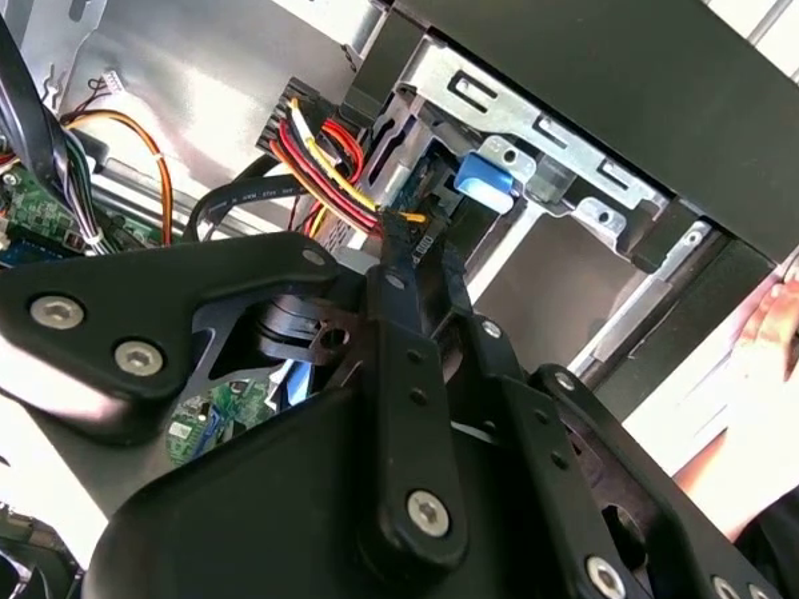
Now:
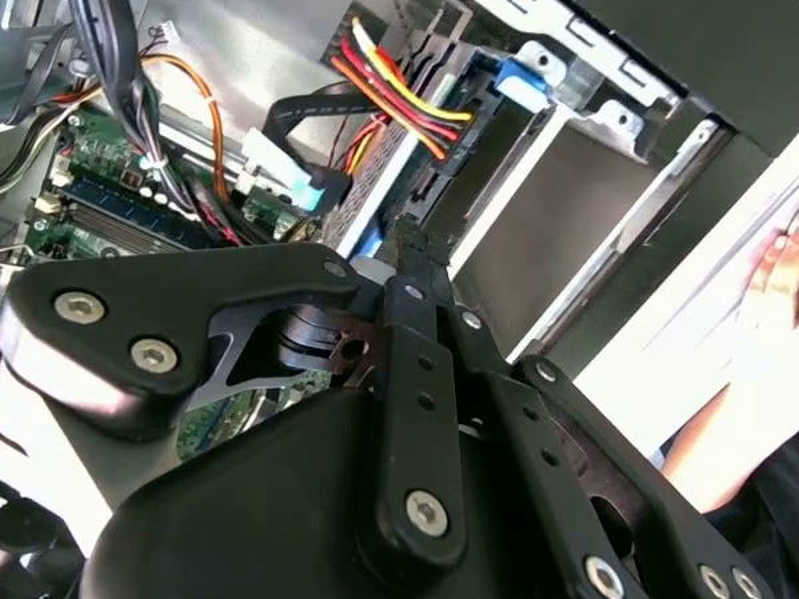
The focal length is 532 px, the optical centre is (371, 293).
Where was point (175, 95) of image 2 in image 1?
[122, 149]
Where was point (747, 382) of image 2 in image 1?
[742, 431]
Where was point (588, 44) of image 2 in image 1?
[560, 144]
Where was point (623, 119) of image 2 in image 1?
[604, 216]
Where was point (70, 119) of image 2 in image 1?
[4, 178]
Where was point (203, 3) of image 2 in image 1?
[149, 50]
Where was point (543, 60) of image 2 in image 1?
[510, 155]
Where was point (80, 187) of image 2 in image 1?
[17, 252]
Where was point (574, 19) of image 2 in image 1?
[542, 117]
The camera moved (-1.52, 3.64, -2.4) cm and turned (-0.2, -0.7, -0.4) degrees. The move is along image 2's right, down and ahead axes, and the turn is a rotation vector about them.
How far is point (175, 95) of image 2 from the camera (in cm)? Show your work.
In image 1: (122, 149)
Lens distortion: small
With the camera's turn undone = (122, 149) rotated by (0.2, 0.7, 0.4) degrees = (131, 146)
Disparity in y = 146 - 95 = 51 px
Pixels from centre = 146 - 293 = -147 px
Depth = (focal length · move down - pixels from centre · move ahead) / disparity = (532 · 3.64 - (-147) · (-2.4)) / 51 = (1936.48 - 352.8) / 51 = 1583.68 / 51 = 31.1 cm
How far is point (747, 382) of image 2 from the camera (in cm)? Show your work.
In image 1: (742, 431)
Lens distortion: small
With the camera's turn undone = (742, 431) rotated by (0.2, 0.7, 0.4) degrees = (750, 433)
Disparity in y = 433 - 382 = 51 px
Pixels from centre = 433 - 293 = 140 px
Depth = (focal length · move down - pixels from centre · move ahead) / disparity = (532 · 3.64 - 140 · (-2.4)) / 51 = (1936.48 - (-336)) / 51 = 2272.48 / 51 = 44.6 cm
